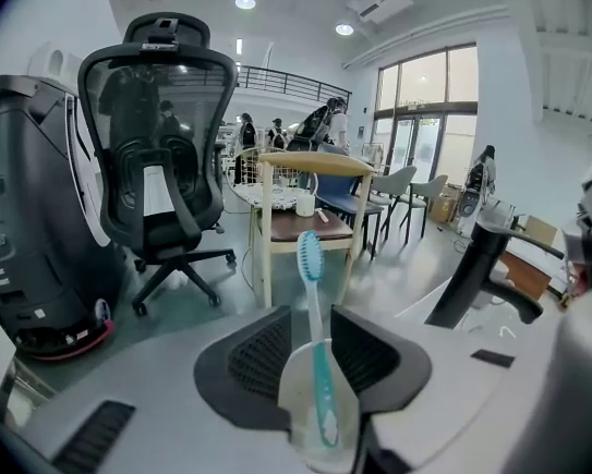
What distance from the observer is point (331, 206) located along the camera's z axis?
3.441ft

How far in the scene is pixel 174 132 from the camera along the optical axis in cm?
42.4

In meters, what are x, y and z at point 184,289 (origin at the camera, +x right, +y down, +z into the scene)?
(-0.614, 0.294, 0.813)

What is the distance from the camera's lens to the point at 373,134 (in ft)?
14.941

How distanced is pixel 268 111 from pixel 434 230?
5.456m

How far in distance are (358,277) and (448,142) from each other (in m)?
4.317

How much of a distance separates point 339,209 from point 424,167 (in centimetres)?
414.8

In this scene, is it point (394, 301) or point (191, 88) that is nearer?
point (191, 88)

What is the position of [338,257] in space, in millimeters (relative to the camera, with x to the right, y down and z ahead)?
(319, 159, 1215)

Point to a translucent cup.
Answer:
(297, 414)

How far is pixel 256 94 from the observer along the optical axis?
3979 millimetres

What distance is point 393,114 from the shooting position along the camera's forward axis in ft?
12.127

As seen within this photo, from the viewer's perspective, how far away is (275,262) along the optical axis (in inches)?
45.31

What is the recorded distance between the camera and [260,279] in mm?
972

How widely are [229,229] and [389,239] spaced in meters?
1.654

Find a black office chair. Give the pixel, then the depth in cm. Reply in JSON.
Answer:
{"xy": [165, 161], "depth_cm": 42.1}

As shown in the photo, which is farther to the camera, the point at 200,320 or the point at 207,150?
the point at 200,320

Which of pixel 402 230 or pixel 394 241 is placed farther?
pixel 402 230

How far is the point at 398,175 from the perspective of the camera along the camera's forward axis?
3.620 feet

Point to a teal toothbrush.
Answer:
(309, 256)
